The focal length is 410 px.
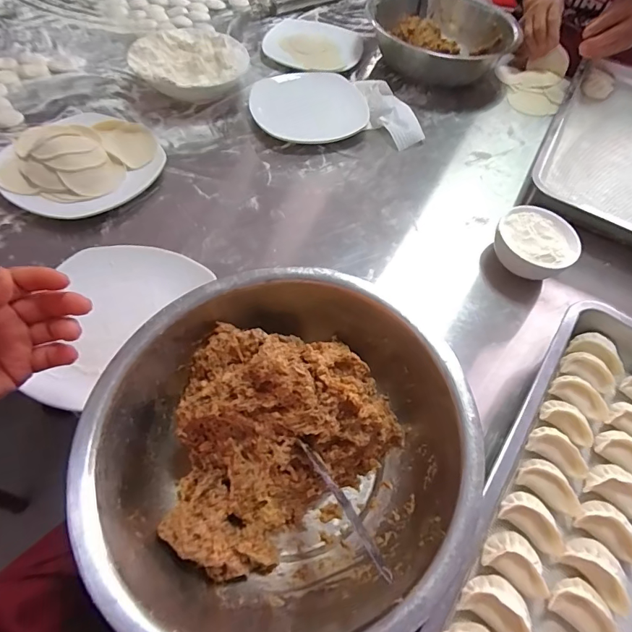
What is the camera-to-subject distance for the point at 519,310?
0.467m

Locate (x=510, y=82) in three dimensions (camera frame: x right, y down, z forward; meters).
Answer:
(0.372, -0.447, 0.716)

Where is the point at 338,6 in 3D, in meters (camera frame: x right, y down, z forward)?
(0.052, -0.680, 0.847)

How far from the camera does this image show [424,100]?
2.220ft

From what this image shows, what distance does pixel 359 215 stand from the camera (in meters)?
0.538

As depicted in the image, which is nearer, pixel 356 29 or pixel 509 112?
pixel 509 112

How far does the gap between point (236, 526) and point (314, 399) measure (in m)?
0.110

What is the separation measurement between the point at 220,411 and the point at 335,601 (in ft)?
0.503

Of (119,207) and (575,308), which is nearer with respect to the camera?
(575,308)

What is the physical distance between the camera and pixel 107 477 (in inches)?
11.79

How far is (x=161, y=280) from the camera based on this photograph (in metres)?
0.464

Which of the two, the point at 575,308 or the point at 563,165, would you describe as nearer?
the point at 575,308

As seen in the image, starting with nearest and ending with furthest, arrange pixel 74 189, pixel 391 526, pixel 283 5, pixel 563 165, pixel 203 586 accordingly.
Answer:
pixel 203 586
pixel 391 526
pixel 74 189
pixel 563 165
pixel 283 5

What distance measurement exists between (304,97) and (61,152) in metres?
0.328

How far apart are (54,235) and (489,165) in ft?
1.945

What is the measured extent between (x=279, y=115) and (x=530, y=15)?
51.1 cm

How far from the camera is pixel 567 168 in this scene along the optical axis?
590 mm

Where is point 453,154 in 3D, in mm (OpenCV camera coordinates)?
(219, -255, 606)

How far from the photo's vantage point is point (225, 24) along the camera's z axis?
2.565 ft

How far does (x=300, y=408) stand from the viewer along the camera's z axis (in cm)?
31.8

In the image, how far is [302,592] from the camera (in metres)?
0.314

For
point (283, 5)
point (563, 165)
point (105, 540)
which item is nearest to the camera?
point (105, 540)

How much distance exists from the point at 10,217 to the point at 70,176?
78 mm
